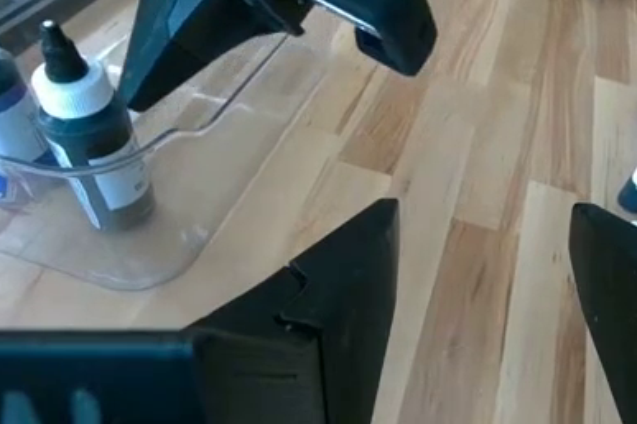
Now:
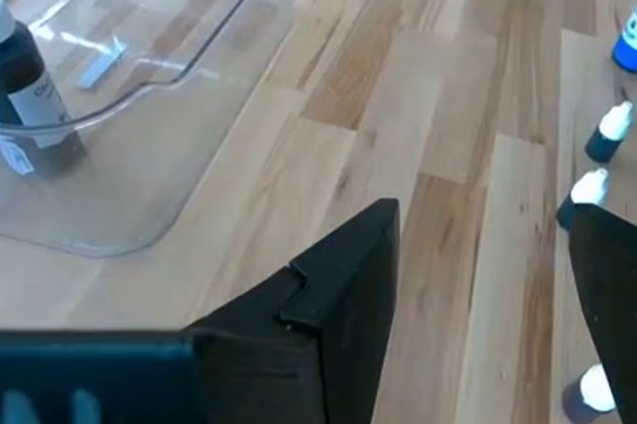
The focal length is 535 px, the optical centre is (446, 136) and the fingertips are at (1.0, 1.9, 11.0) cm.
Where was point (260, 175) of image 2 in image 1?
[298, 216]
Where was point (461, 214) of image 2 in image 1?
[493, 262]
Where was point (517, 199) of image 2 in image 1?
[550, 248]
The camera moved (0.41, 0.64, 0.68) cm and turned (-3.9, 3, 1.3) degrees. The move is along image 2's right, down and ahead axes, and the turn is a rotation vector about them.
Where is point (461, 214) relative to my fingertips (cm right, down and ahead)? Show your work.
Same point in image 1: (493, 262)
Lens distortion: small
With the camera's turn undone = (493, 262) rotated by (3.9, -3, -1.3) degrees = (467, 223)
Parallax in y = 223 - 214 = 9 px, too small to triangulate
Estimated depth: about 31.5 cm
Right of the camera = (x - centre x) * depth / focal length = (461 - 446) * 31.5 / 535 = 0.9 cm
Down from the camera = (y - centre y) * depth / focal length = (214 - 136) * 31.5 / 535 = 4.6 cm
From the fingertips = (right, down, depth) - fingertips = (0.9, 4.6, 31.5) - (1.0, 1.9, 11.0) = (-0.1, 2.7, 20.5) cm
Is that point where the fingertips would close? no
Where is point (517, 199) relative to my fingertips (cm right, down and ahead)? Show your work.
Same point in image 1: (550, 248)
Lens distortion: small
With the camera's turn undone = (550, 248) rotated by (3.9, -3, -1.3) degrees = (522, 208)
Parallax in y = 208 - 199 = 9 px, too small to triangulate
Estimated depth: about 33.0 cm
Right of the camera = (x - centre x) * depth / focal length = (517 - 446) * 33.0 / 535 = 4.4 cm
Down from the camera = (y - centre y) * depth / focal length = (199 - 136) * 33.0 / 535 = 3.9 cm
From the fingertips = (right, down, depth) - fingertips = (4.4, 3.9, 33.0) - (1.0, 1.9, 11.0) = (3.4, 2.0, 22.0) cm
Is that point where the fingertips would close? no
